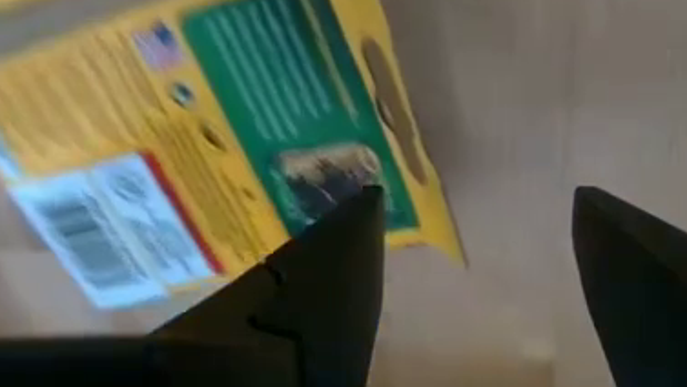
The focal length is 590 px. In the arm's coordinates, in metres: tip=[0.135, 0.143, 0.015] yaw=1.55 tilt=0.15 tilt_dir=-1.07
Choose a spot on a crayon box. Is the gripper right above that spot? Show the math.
Crayon box: pixel (199, 159)
Where the gripper would land: (496, 138)
Error right in the image ≈ -0.066 m
Error up in the image ≈ -0.003 m
Image right, in the arm's axes = (cos(yaw), sin(yaw)) = (cos(1.55), sin(1.55)) = (0.021, 1.000)
Image up, in the arm's axes = (-sin(yaw), cos(yaw)) = (-1.000, 0.021)
Move = error right · image right + error up · image up = -0.066 · (0.021, 1.000) + (-0.003) · (-1.000, 0.021) = (0.002, -0.066) m
Target = tip + move = (0.135, 0.143) + (0.002, -0.066) = (0.137, 0.077) m
Length of the move = √(0.002² + (-0.066)²) = 0.066 m
Lined up (within 0.02 m)? 0.066 ≥ 0.02, so no
